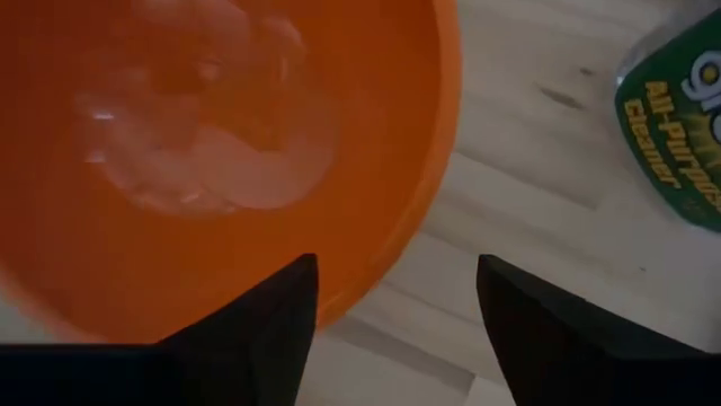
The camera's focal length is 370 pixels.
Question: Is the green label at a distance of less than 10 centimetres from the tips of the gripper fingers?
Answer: No.

